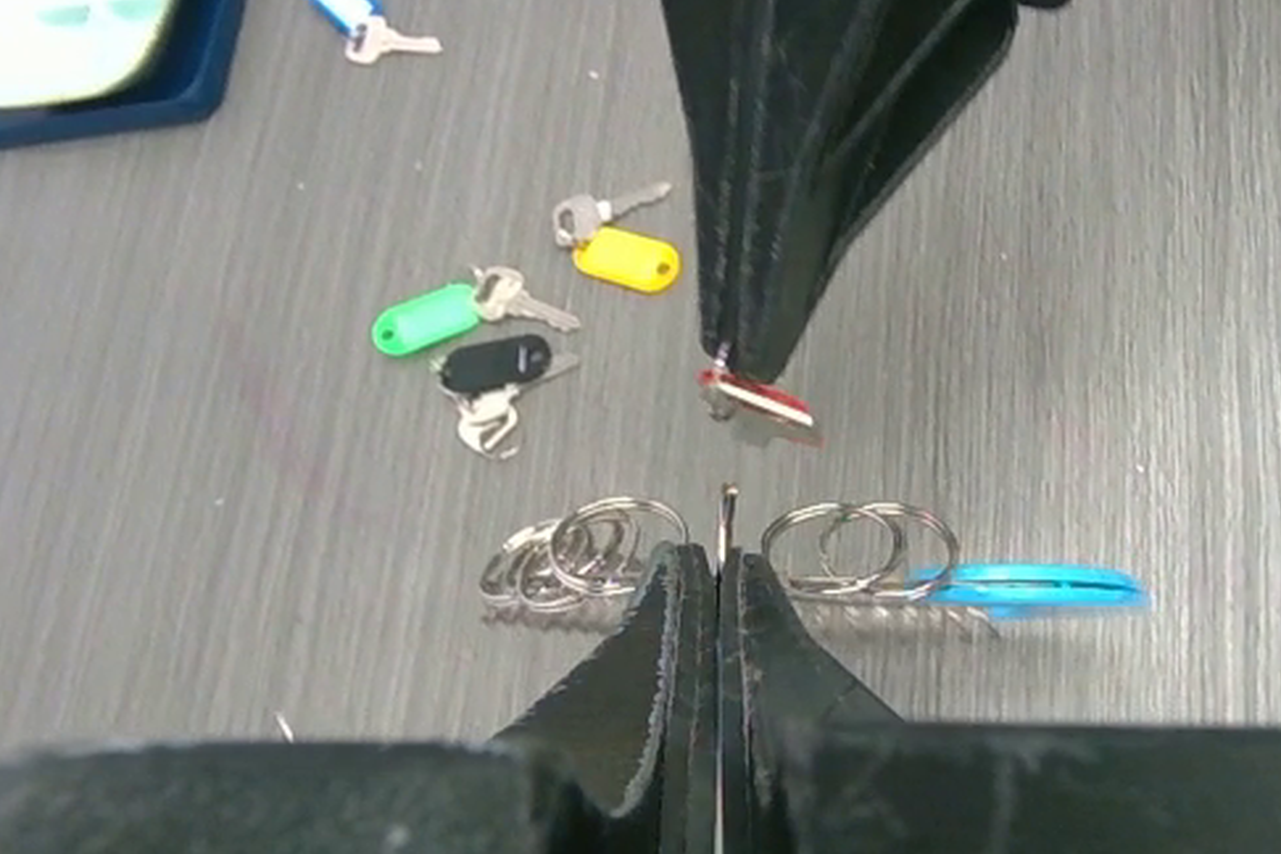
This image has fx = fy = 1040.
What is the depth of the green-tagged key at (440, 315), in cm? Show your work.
True size ≈ 4.6 cm
Endpoints: (376, 339), (475, 303)
Apparent size = √((475 - 376)² + (339 - 303)²) = 105 px
Distance from the camera = focal length · true size / apparent size = 1040 · 4.6 / 105 = 45.6 cm
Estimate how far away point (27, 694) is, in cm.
44.8
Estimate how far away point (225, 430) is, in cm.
45.9
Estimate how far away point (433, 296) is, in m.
0.438
